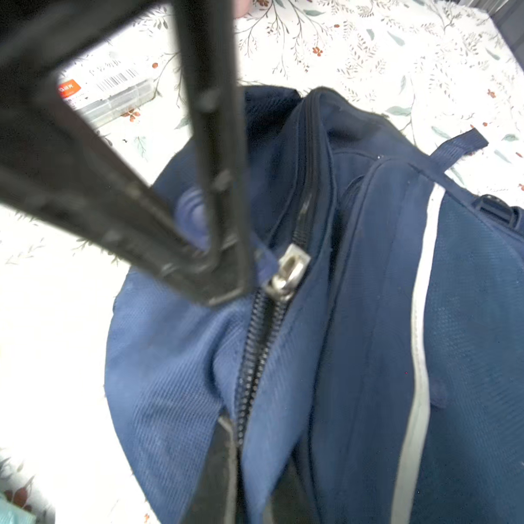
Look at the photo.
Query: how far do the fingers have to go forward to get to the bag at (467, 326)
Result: 58 mm
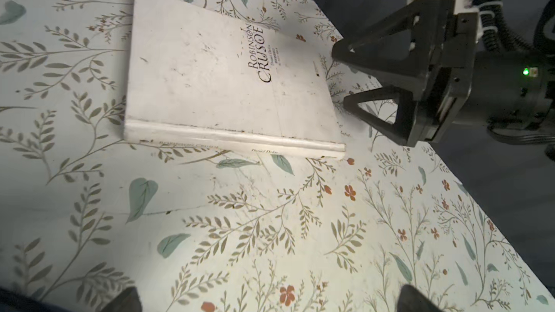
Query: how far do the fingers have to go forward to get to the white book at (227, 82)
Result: 190 mm
